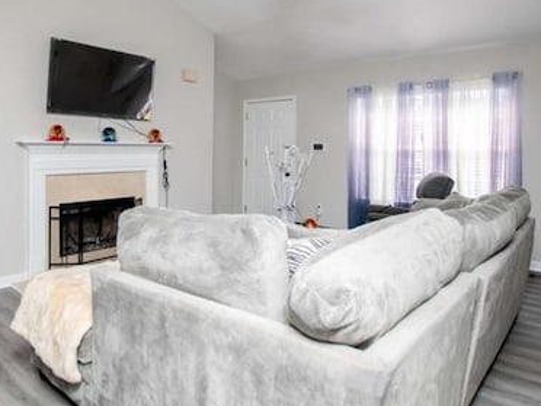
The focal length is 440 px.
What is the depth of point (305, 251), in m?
1.569
